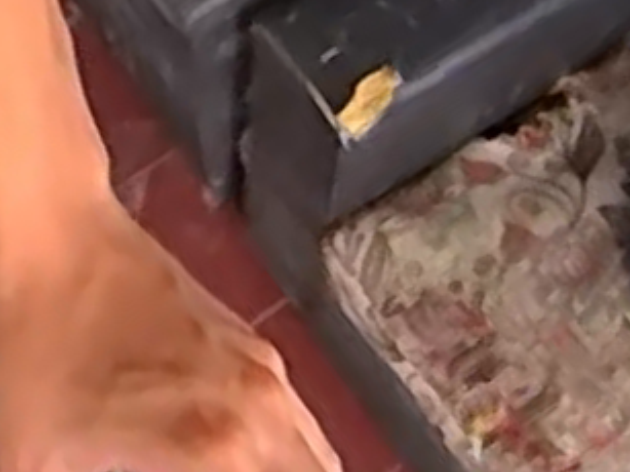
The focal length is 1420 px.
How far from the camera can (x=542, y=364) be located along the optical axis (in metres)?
1.690

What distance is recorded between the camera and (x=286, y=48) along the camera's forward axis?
166.6cm

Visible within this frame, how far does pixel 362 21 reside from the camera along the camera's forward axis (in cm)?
166.4

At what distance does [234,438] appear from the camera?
381 mm

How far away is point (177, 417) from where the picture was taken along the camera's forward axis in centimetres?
37.9

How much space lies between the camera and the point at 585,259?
5.806ft

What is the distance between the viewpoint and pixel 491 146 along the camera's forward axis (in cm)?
187.4

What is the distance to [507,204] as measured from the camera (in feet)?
6.030
